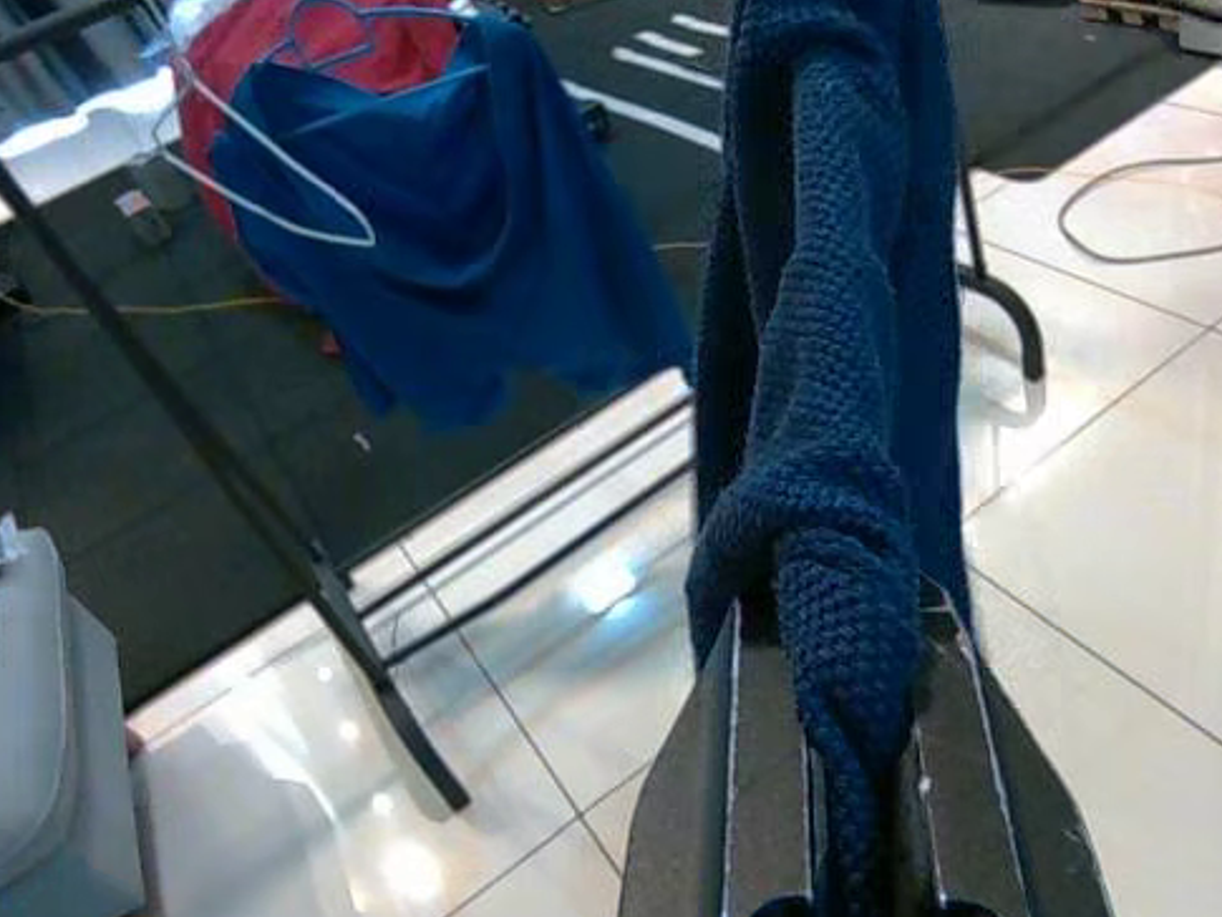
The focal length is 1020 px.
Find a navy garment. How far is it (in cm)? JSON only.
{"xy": [512, 263], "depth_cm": 109.6}
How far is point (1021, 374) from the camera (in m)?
1.48
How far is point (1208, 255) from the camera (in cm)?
155.1
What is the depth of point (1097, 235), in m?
1.66
